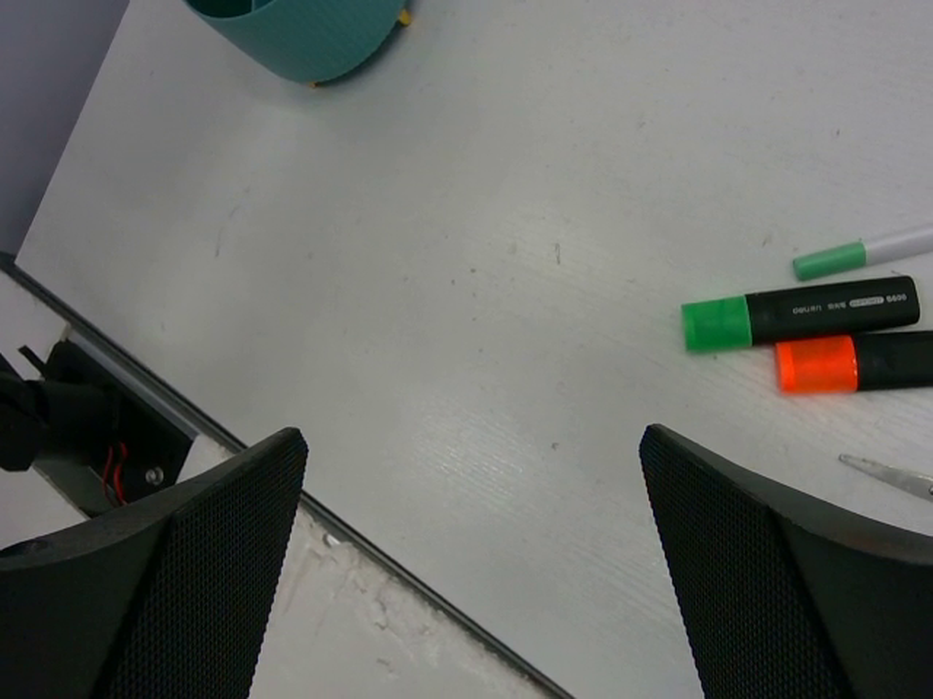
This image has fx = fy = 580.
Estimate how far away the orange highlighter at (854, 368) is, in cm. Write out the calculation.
True span ~ 2.6 cm
Edges: (853, 336), (856, 390)
Span in pixels = sqrt((856 - 853)**2 + (390 - 336)**2) = 54 px
Distance = focal length * true span / span in pixels = 580 * 2.6 / 54 = 27.9 cm
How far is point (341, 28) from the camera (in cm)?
37.4
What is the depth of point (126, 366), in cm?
48.6
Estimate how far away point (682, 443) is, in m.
0.125
